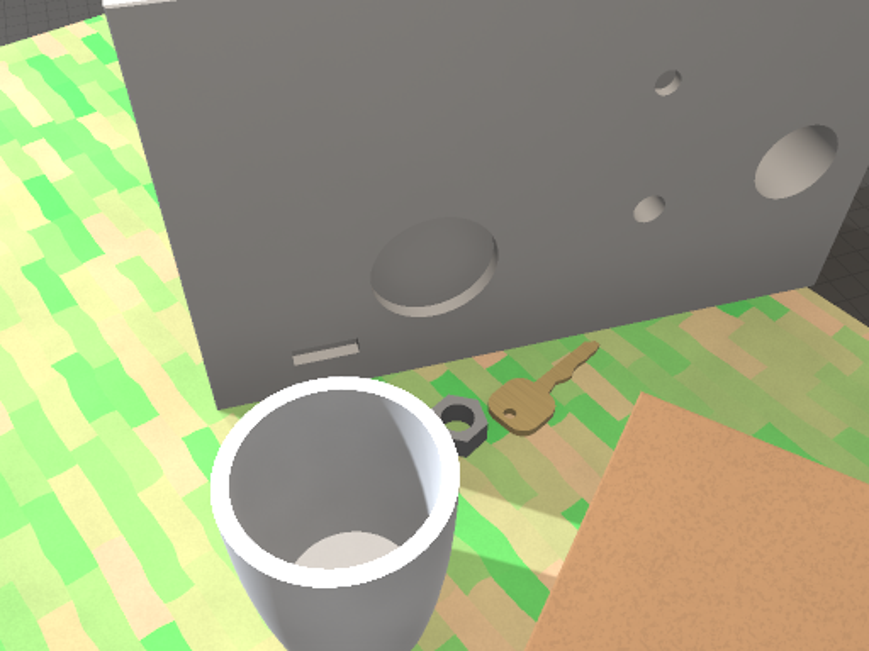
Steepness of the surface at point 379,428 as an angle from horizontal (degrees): 88°
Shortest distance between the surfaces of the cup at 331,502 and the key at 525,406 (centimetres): 5 cm
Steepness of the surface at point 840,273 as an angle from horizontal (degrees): 0°
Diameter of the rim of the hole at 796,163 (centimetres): 3 cm
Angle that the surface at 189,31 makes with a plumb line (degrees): 0°
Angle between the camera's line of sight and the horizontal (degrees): 47°
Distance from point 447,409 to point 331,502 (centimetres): 5 cm
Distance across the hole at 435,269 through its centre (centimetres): 4 cm
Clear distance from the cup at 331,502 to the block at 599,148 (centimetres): 5 cm
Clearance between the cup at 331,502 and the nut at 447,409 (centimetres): 3 cm
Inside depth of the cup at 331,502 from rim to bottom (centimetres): 6 cm
